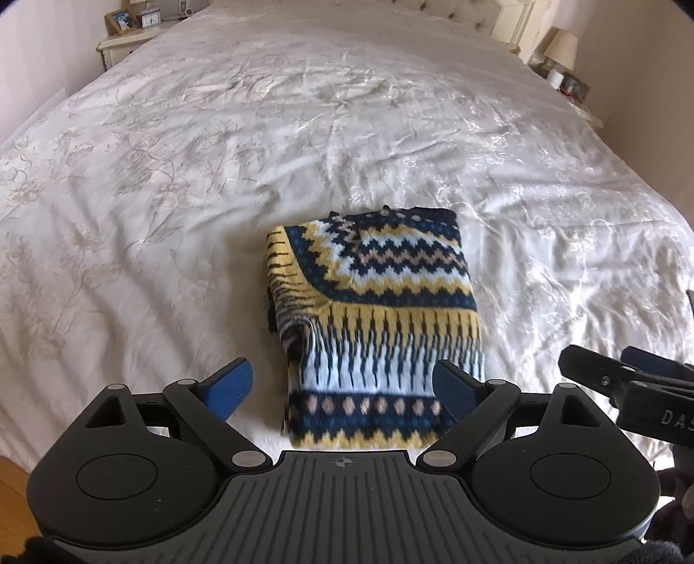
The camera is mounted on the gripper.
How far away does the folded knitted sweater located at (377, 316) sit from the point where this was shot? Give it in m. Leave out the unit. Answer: 0.286
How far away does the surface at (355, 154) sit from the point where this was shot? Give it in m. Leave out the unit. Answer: 0.441
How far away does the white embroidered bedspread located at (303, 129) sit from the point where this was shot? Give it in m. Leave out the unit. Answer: 0.449
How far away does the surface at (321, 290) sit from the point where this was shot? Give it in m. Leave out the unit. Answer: 0.292
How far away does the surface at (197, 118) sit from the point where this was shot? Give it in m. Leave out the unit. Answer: 0.429
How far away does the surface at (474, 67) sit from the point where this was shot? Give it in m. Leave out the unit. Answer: 0.852
